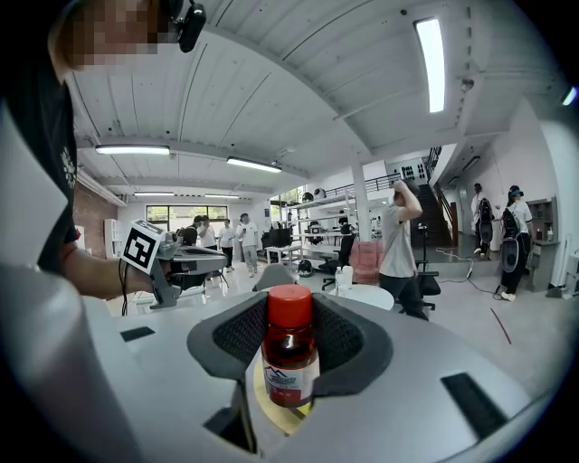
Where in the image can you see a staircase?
(434, 218)

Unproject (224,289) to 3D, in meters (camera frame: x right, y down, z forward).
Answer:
(-1.485, 1.401, 2.822)

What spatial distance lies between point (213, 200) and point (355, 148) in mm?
5392

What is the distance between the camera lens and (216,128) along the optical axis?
177.8cm

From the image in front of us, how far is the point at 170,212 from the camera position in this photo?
4.529 m

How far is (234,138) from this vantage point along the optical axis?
2.120 meters

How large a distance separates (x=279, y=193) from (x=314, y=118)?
345.3 cm

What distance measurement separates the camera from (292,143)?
2.465 m

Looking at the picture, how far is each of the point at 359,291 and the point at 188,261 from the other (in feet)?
3.920

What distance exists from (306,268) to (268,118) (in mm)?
3094

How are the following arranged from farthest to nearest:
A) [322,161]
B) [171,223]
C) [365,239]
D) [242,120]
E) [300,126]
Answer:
[171,223] → [322,161] → [365,239] → [300,126] → [242,120]

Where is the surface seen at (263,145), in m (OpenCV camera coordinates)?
(-0.515, -1.648, 2.447)

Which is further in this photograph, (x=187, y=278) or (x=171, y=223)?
(x=171, y=223)

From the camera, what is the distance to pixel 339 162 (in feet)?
10.671

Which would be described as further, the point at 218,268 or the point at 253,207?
the point at 253,207

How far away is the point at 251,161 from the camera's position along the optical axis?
241.7cm

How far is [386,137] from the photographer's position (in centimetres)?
206.4

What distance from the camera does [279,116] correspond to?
1.696m
